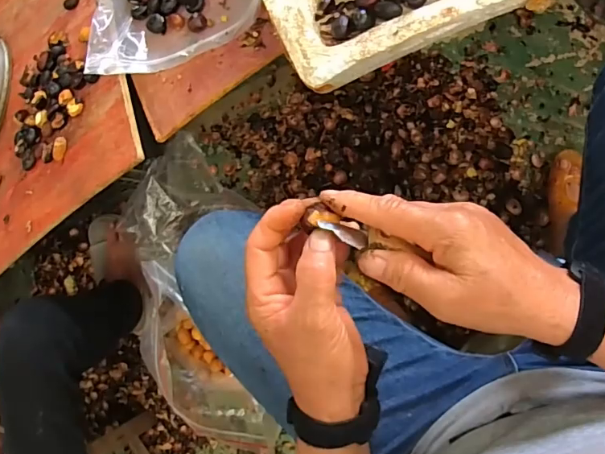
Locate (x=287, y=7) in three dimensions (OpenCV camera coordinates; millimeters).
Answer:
(-24, -221, 466)

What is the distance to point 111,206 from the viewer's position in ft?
3.245

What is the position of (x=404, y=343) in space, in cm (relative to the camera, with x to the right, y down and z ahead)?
(9.9, 11.3, 46.7)

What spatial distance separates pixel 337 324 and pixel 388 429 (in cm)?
18.8

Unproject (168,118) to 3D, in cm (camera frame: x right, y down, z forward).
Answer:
(-15.9, -12.7, 55.4)

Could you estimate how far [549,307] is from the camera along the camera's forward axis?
25.6 centimetres

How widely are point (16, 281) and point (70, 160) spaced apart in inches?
32.39

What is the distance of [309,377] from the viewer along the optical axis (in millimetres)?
298

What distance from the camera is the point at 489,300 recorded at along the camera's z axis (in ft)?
0.843

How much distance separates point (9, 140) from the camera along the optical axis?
0.609 meters

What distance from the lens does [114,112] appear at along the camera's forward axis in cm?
53.2

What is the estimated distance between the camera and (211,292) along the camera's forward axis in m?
0.463

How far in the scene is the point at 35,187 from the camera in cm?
57.7

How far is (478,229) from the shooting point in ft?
0.879
